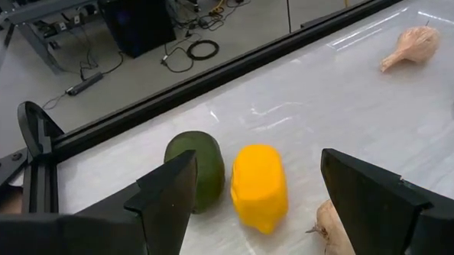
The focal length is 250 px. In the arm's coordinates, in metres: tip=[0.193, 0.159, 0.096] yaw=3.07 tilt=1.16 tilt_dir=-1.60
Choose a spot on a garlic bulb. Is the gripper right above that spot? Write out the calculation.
Garlic bulb: at (419, 40)
Where the gripper would land: (263, 248)
Gap right in the image ≈ 0.193 m
Gap up in the image ≈ 0.200 m
Image right, in the arm's axes = (cos(yaw), sin(yaw)) = (cos(3.07), sin(3.07)) = (-0.997, 0.072)
Image up, in the arm's axes = (-sin(yaw), cos(yaw)) = (-0.072, -0.997)
Move = gap right · image right + gap up · image up = 0.193 · (-0.997, 0.072) + 0.200 · (-0.072, -0.997) = (-0.207, -0.186) m
New position = tip + move = (0.193, 0.159) + (-0.207, -0.186) = (-0.014, -0.027) m
Distance to move = √((-0.207)² + (-0.186)²) = 0.278 m
Lined up (within 0.02 m)? 0.278 ≥ 0.02, so no
